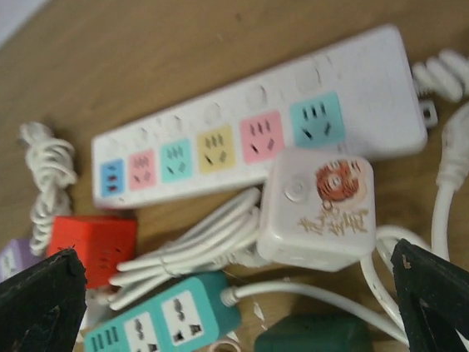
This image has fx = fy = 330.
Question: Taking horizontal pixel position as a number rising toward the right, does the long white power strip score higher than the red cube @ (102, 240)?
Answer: yes

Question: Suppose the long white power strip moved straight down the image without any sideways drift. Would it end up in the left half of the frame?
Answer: no

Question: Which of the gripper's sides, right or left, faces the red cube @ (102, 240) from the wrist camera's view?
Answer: left

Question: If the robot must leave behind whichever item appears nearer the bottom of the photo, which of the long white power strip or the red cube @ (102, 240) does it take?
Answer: the long white power strip

